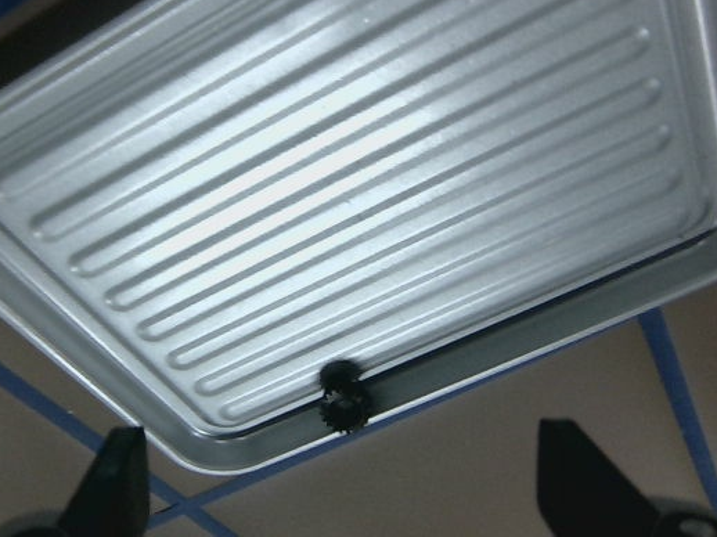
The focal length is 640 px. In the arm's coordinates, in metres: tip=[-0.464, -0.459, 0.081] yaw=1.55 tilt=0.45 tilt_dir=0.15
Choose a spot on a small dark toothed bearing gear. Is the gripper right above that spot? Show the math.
Small dark toothed bearing gear: at (345, 406)
Spot straight below the gripper: (301, 238)
Error right in the image ≈ 0.016 m
Error up in the image ≈ -0.078 m
Image right, in the arm's axes = (cos(yaw), sin(yaw)) = (cos(1.55), sin(1.55)) = (0.021, 1.000)
Image up, in the arm's axes = (-sin(yaw), cos(yaw)) = (-1.000, 0.021)
Move = error right · image right + error up · image up = 0.016 · (0.021, 1.000) + (-0.078) · (-1.000, 0.021) = (0.078, 0.014) m
Target = tip + move = (-0.464, -0.459) + (0.078, 0.014) = (-0.386, -0.445) m
Length of the move = √(0.078² + 0.014²) = 0.079 m
Lined up (within 0.02 m)? 0.079 ≥ 0.02, so no
